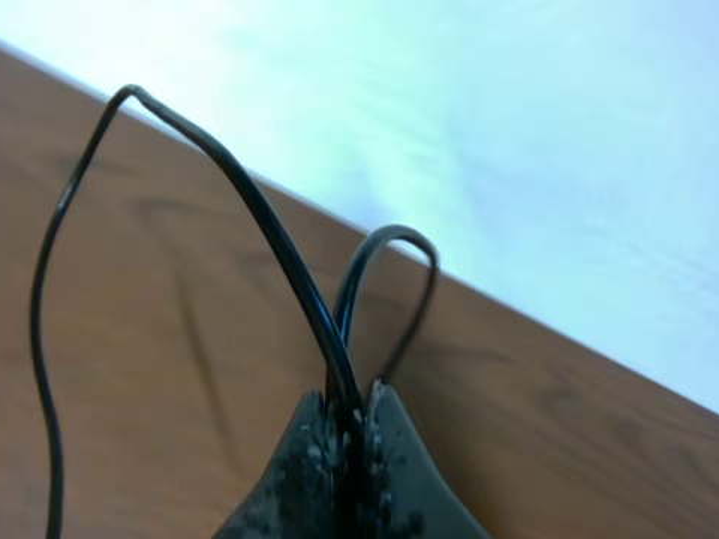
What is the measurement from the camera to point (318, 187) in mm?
503

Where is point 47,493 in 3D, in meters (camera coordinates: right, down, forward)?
(-0.211, 0.151, 0.317)

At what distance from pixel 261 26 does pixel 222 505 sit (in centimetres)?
37.7

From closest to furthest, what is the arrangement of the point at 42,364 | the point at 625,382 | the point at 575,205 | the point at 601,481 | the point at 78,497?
the point at 78,497, the point at 42,364, the point at 575,205, the point at 601,481, the point at 625,382

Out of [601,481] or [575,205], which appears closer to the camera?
[575,205]

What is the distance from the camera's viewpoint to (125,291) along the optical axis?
1.350ft

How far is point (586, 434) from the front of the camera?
0.487 metres

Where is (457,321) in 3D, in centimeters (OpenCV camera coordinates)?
(10.2, 5.4, 51.2)

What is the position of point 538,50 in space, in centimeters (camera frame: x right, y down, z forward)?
(12.6, -15.4, 34.5)

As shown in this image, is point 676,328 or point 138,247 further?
point 676,328

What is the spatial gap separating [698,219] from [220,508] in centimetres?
42.8

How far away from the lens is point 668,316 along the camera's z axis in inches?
18.62

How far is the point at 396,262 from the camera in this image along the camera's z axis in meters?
0.527

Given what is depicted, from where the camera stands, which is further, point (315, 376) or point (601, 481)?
point (601, 481)

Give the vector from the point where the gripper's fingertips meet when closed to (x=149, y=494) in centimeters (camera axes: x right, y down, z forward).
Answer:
(-14.5, 12.6, 24.2)

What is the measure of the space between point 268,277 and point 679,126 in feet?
1.154

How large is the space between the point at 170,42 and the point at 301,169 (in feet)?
0.548

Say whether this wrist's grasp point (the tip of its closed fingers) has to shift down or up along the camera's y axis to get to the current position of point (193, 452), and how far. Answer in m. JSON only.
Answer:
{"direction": "down", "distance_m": 0.104}

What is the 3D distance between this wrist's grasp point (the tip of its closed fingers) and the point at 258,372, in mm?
332

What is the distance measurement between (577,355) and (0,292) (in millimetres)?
556

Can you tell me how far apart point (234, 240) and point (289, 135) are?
0.116 meters

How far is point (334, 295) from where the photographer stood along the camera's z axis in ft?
1.568

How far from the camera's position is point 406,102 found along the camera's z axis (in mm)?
402

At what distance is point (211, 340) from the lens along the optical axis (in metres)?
0.413

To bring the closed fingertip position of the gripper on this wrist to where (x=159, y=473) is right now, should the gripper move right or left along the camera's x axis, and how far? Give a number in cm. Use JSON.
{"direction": "left", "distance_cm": 14.1}

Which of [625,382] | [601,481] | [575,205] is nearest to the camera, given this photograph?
[575,205]

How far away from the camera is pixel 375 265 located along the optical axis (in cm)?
51.6
